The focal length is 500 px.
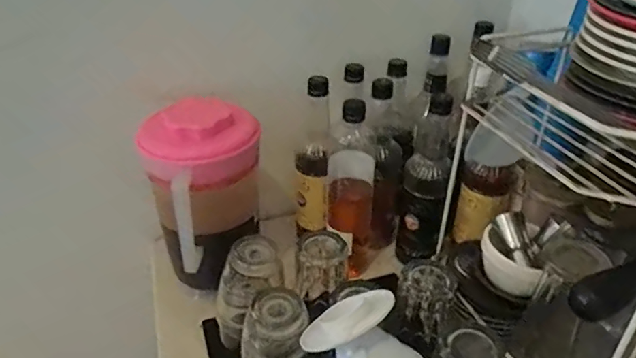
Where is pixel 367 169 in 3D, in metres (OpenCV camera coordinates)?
(0.069, -0.013, 0.698)

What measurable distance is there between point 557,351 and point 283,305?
30.0cm

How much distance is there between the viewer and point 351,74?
29.45 inches

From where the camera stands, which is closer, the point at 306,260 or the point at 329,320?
the point at 329,320

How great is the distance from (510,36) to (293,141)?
465mm

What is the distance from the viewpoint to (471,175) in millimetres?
705

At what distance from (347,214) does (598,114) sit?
1.150 feet

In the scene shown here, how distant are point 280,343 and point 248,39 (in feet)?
1.48

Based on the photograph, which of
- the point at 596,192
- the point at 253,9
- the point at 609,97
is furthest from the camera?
the point at 253,9

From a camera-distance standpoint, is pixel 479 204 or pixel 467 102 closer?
pixel 467 102

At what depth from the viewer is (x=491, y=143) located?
1.983 ft

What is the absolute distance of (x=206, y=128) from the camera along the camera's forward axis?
58.0cm

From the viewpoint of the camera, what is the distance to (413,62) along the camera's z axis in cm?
108.3

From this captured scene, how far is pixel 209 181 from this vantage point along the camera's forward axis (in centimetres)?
58.2

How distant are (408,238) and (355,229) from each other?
0.312 feet

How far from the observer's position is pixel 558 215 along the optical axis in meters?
0.57

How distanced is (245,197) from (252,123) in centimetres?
9.5

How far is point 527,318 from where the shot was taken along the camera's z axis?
1.809ft

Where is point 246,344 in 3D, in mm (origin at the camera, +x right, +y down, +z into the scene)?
(-76, 176, 528)

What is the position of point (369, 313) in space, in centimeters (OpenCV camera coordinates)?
(4.7, 12.3, 45.5)

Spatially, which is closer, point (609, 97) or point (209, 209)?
point (609, 97)

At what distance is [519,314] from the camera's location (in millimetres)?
556

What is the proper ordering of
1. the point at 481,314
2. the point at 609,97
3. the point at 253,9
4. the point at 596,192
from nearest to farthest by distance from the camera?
the point at 596,192 → the point at 609,97 → the point at 481,314 → the point at 253,9
